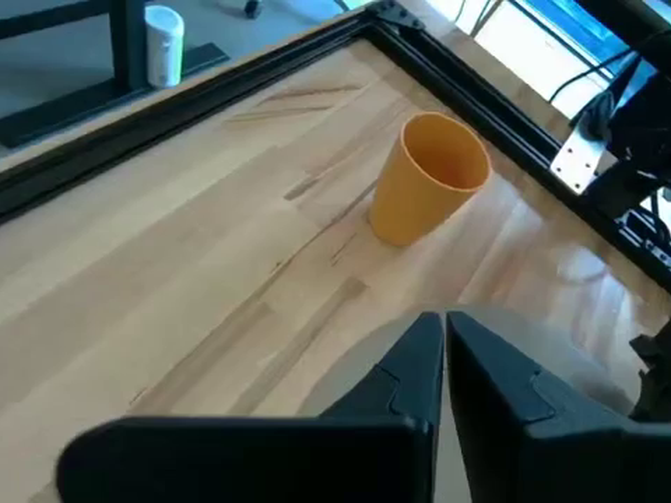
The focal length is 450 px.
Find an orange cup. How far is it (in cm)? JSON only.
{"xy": [427, 179], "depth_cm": 32.7}
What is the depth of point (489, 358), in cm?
7.9
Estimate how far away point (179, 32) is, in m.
1.258
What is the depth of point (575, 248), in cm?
52.1
